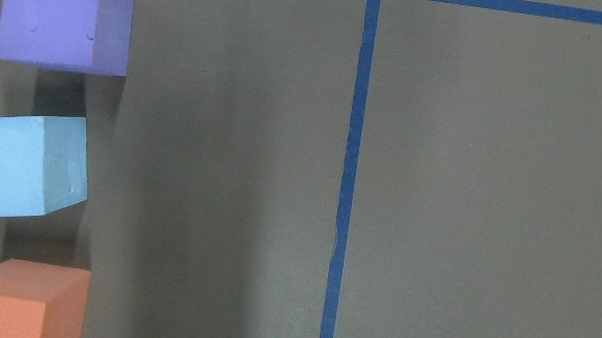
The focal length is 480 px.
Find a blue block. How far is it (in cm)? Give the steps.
Position in the image: (26, 165)
Endpoints: (26, 116), (28, 216)
Size in the image = √((28 - 26)² + (216 - 116)²) = 100 px
Real size ≈ 6.2 cm
Distance = focal length × real size / size in the image = 480 × 6.2 / 100 = 29.8 cm
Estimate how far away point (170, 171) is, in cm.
35.8
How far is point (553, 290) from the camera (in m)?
0.355
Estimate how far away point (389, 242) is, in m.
0.356
